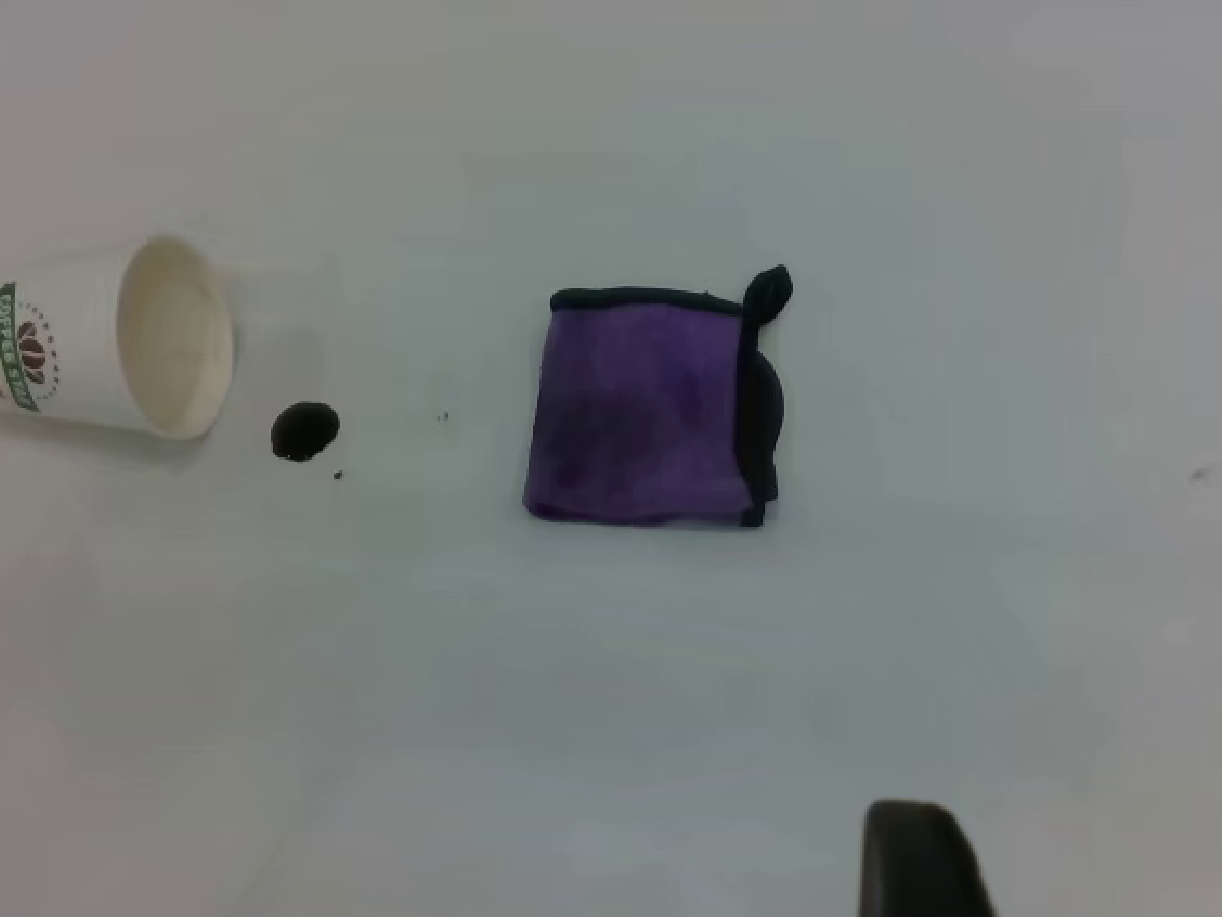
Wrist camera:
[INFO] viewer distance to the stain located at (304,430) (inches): 24.0
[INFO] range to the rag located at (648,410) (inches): 23.1
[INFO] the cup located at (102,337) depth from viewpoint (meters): 0.560
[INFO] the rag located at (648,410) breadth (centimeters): 11.1
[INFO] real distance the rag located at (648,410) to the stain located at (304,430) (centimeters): 16.1
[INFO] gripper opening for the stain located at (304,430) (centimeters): 3.1
